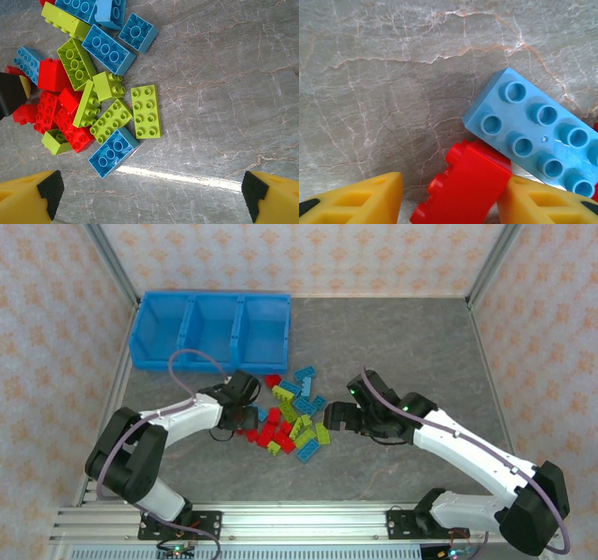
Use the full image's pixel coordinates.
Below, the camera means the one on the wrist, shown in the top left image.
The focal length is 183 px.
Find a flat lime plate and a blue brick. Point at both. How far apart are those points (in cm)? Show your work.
Flat lime plate: pixel (145, 112), depth ≈ 22.2 cm
Blue brick: pixel (113, 151), depth ≈ 22.5 cm
Offset across the image ≈ 6.4 cm
Depth offset = 22.5 - 22.2 = 0.3 cm
Distance = sqrt(offset across the image^2 + depth offset^2) = sqrt(6.4^2 + 0.3^2) = 6.4 cm
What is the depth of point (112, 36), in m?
0.24
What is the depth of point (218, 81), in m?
0.20
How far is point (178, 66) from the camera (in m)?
0.21
